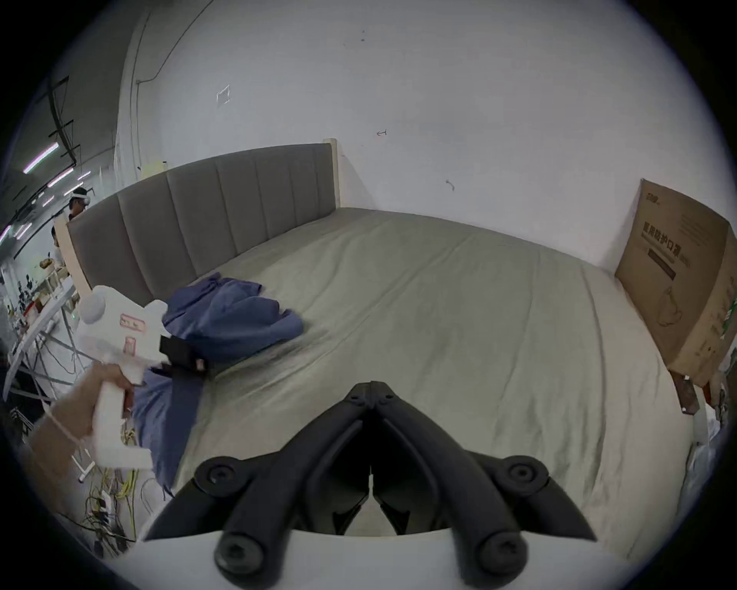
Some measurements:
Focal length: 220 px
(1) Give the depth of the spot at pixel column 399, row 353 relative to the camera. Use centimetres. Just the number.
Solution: 33.4
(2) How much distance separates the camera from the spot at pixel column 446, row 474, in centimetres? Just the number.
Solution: 4.5
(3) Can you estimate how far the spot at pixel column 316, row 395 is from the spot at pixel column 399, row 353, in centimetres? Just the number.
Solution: 14.1
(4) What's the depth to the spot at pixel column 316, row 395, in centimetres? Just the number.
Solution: 27.6
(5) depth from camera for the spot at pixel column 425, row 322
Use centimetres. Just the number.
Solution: 38.7
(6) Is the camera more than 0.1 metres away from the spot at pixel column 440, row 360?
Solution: Yes.
